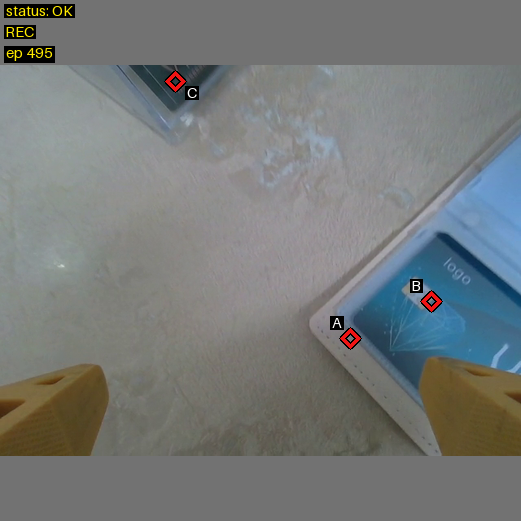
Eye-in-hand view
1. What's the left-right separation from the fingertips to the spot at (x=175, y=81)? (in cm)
left: 4.1 cm
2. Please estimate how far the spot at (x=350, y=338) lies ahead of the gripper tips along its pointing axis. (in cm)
about 3.2 cm
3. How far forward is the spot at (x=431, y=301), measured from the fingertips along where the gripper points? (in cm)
about 3.6 cm
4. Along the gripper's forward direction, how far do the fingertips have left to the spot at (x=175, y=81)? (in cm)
about 10.4 cm
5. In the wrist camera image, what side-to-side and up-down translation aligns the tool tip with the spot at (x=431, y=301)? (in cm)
right: 6.8 cm; up: 0.2 cm
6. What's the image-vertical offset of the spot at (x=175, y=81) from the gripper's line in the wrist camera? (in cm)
up: 8.2 cm
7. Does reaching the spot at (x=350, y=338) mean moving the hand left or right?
right
